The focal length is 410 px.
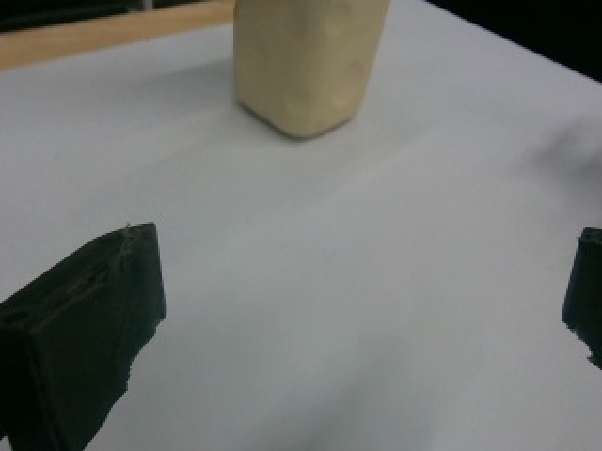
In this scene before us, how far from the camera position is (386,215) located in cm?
26.1

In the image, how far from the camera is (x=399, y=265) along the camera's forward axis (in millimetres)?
234

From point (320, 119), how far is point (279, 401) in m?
0.190

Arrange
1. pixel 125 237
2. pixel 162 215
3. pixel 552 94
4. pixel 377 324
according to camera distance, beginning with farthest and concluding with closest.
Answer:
pixel 552 94 > pixel 162 215 > pixel 377 324 > pixel 125 237

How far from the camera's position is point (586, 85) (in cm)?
46.1

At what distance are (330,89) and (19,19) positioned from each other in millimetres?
1821

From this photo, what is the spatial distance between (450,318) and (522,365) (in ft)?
0.135

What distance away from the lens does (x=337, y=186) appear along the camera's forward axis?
0.273 metres

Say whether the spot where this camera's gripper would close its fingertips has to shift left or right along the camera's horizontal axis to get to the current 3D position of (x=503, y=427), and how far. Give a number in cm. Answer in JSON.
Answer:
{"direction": "right", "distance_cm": 7.5}

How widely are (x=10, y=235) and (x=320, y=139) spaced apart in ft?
0.651

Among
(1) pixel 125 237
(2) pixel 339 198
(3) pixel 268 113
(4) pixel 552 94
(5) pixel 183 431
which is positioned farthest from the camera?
(4) pixel 552 94

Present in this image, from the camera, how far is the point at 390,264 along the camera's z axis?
9.19 inches

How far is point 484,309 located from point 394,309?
0.176 feet

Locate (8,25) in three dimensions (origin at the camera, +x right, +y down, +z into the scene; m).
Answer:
(-1.062, -0.730, 1.545)

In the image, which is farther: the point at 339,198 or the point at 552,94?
the point at 552,94

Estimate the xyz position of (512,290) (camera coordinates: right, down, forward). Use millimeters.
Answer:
(125, 38, 233)

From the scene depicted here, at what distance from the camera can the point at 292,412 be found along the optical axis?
0.560 feet

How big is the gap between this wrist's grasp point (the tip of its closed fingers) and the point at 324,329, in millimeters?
97

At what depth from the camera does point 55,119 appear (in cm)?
27.7

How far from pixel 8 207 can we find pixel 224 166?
0.118m

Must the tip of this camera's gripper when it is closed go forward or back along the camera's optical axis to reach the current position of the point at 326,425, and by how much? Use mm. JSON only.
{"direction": "forward", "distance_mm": 56}

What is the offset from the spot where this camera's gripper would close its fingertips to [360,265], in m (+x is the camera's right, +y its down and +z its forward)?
(0.017, 0.015, 0.117)

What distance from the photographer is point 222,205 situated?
24.6cm

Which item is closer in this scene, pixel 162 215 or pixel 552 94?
pixel 162 215

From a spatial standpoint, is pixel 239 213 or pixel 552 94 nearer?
pixel 239 213

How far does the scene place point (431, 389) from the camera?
18.5 cm

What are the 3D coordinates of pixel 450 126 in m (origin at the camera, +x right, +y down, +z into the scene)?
(0.131, -0.086, 0.349)
